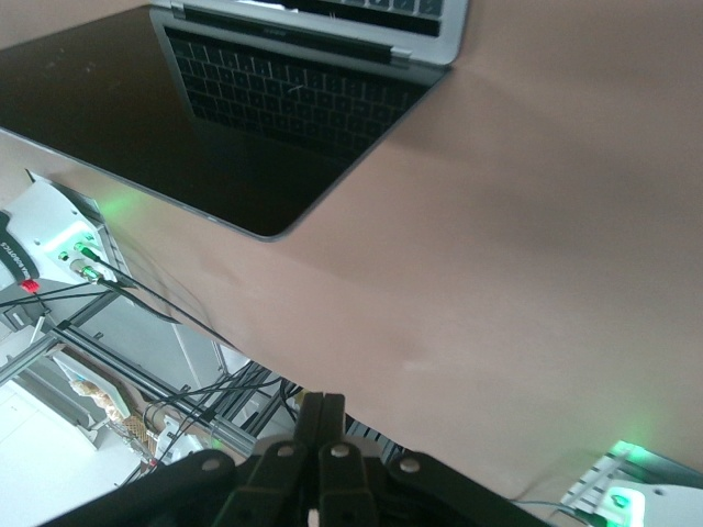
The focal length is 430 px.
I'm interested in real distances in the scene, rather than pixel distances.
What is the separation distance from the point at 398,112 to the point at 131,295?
793 mm

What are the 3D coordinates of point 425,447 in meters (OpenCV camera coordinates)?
(0.112, 0.287, 0.666)

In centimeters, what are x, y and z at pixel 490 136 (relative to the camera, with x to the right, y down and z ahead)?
(10.2, -9.6, 31.6)

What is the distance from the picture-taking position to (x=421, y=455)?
0.368ft

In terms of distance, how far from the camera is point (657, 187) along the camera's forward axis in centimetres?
28.1

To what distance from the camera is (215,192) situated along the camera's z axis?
19.6 cm

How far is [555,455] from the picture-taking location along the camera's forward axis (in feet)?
1.69

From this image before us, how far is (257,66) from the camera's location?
0.981 ft

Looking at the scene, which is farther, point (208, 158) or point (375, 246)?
point (375, 246)

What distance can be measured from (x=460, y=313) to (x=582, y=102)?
9.28 inches

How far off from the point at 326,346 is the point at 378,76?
16.77 inches

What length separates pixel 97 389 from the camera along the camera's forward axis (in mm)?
1517

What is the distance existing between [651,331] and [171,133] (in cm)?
38.8

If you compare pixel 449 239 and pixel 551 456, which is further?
pixel 551 456

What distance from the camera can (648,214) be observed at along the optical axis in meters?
0.29

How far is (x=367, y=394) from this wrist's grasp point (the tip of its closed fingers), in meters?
0.51

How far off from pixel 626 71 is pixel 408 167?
0.17m

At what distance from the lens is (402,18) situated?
0.947ft

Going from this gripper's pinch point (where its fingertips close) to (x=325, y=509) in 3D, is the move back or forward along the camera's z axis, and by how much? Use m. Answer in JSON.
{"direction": "back", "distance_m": 0.076}

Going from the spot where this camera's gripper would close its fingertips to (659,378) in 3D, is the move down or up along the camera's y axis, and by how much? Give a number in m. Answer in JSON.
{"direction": "down", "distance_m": 0.040}

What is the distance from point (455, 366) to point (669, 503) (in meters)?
0.24

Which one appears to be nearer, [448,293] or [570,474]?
[448,293]

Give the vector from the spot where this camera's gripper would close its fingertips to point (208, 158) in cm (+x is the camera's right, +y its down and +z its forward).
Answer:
(-6.4, -11.4, 5.3)

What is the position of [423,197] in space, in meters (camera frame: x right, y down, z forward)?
(0.062, -0.061, 0.380)

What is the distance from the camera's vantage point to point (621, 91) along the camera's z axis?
0.26 m

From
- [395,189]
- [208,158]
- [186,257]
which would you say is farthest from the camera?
[186,257]

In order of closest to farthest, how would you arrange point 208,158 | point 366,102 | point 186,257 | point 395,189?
1. point 208,158
2. point 366,102
3. point 395,189
4. point 186,257
